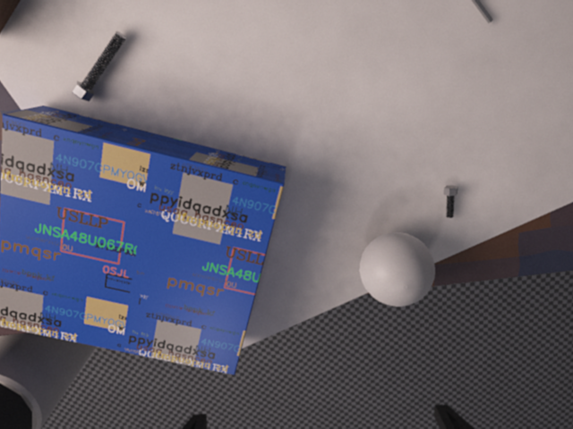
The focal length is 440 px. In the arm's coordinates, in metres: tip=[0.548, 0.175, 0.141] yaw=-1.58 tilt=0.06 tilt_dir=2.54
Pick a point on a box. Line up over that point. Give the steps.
Box: pixel (131, 238)
Spot straight below the gripper: (305, 198)
Offset right in the image ≈ -0.124 m
Offset up in the image ≈ -0.011 m
Image right, in the arm's axes = (cos(yaw), sin(yaw)) = (cos(-1.58), sin(-1.58)) = (-0.009, -1.000)
Image up, in the arm's axes = (-sin(yaw), cos(yaw)) = (1.000, -0.009)
Move = offset right * image right + offset up * image up = -0.124 * (-0.009, -1.000) + (-0.011) * (1.000, -0.009) = (-0.010, 0.124) m
New position = tip + move = (0.548, 0.175) + (-0.010, 0.124) = (0.538, 0.299) m
Distance to move = sqrt((-0.010)^2 + 0.124^2) = 0.124 m
Lined up before moving (within 0.02 m)? 0.124 >= 0.02, so no
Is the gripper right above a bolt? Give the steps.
Bolt: pixel (450, 200)
Spot straight below the gripper: (305, 198)
Offset right in the image ≈ 0.113 m
Offset up in the image ≈ -0.001 m
Image right, in the arm's axes = (cos(yaw), sin(yaw)) = (cos(-1.58), sin(-1.58)) = (-0.009, -1.000)
Image up, in the arm's axes = (-sin(yaw), cos(yaw)) = (1.000, -0.009)
Move = offset right * image right + offset up * image up = 0.113 * (-0.009, -1.000) + (-0.001) * (1.000, -0.009) = (-0.002, -0.113) m
New position = tip + move = (0.548, 0.175) + (-0.002, -0.113) = (0.546, 0.062) m
Distance to move = sqrt((-0.002)^2 + (-0.113)^2) = 0.113 m
Lined up (within 0.02 m)? 0.113 >= 0.02, so no
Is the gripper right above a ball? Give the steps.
Ball: pixel (397, 269)
Spot straight below the gripper: (305, 198)
Offset right in the image ≈ 0.063 m
Offset up in the image ≈ -0.036 m
Image right, in the arm's axes = (cos(yaw), sin(yaw)) = (cos(-1.58), sin(-1.58)) = (-0.009, -1.000)
Image up, in the arm's axes = (-sin(yaw), cos(yaw)) = (1.000, -0.009)
Move = offset right * image right + offset up * image up = 0.063 * (-0.009, -1.000) + (-0.036) * (1.000, -0.009) = (-0.037, -0.063) m
New position = tip + move = (0.548, 0.175) + (-0.037, -0.063) = (0.511, 0.112) m
Distance to move = sqrt((-0.037)^2 + (-0.063)^2) = 0.073 m
Lined up (within 0.02 m)? 0.073 >= 0.02, so no
